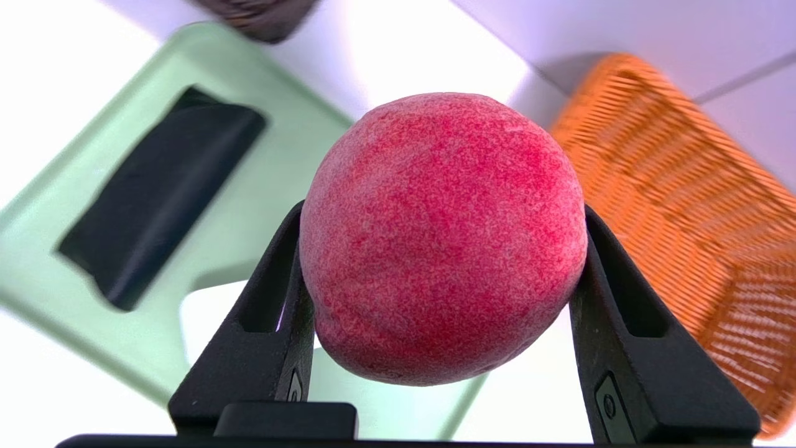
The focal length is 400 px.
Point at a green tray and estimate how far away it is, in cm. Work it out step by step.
Position in the image: (128, 341)
Edge pixels: (61, 341), (258, 47)
Size in pixels = sqrt((258 - 61)**2 + (341 - 47)**2) = 354 px
True size ~ 27.4 cm
Distance = focal length * true size / size in pixels = 400 * 27.4 / 354 = 31.0 cm
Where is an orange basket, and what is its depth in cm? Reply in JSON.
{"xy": [698, 210], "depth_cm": 38.6}
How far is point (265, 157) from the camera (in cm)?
34.1
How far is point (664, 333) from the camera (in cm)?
8.0
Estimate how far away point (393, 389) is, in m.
0.337
